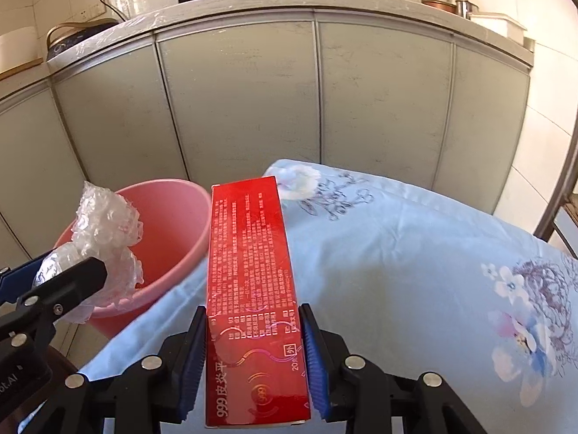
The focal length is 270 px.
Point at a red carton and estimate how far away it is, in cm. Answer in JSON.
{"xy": [255, 359], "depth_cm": 9.7}
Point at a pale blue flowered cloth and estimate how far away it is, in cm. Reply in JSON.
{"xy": [421, 281], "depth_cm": 20.1}
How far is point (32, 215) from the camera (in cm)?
54.9
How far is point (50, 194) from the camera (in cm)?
61.7
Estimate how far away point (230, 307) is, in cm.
11.3
